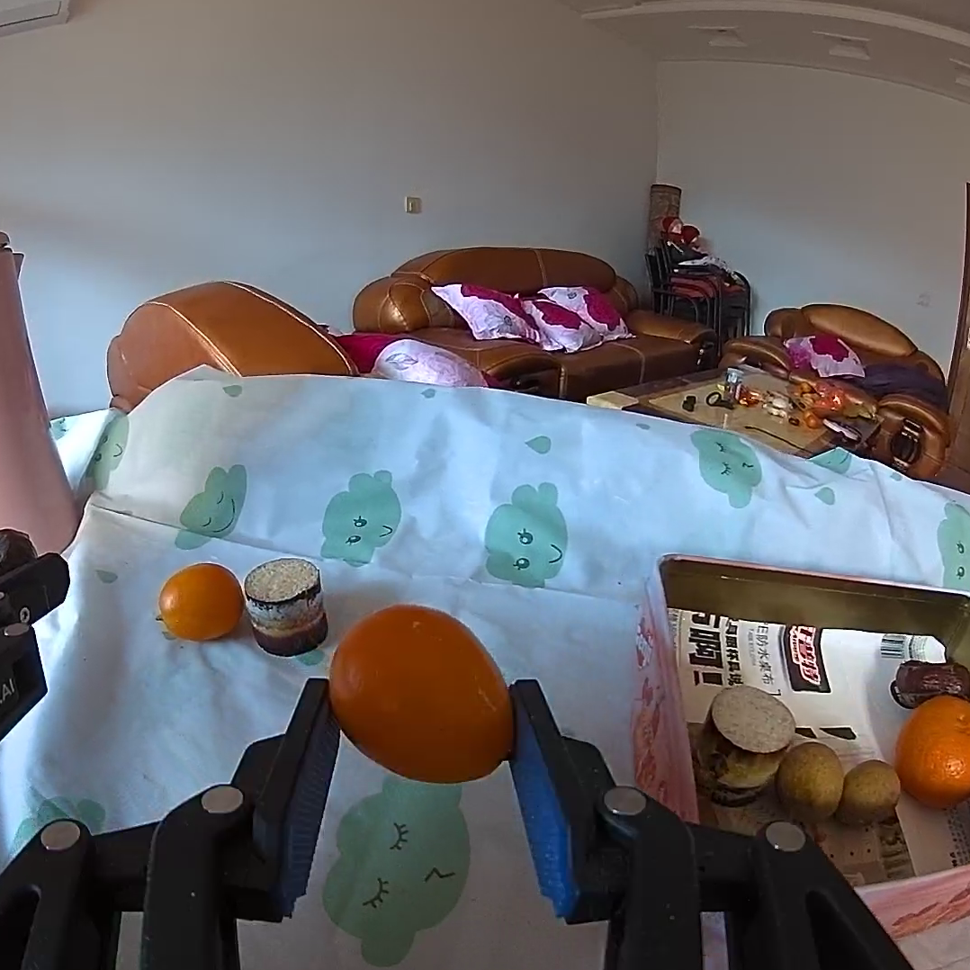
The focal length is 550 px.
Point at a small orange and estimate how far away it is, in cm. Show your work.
Position in the image: (201, 601)
Edges: (201, 562), (201, 642)
Span in the image = 642 - 562 = 80 px
Real span ≈ 3.6 cm
Distance = focal length * real span / span in the image = 550 * 3.6 / 80 = 24.8 cm
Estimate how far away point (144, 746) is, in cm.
18.6
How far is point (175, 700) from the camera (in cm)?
20.7
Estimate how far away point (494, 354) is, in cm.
203.0
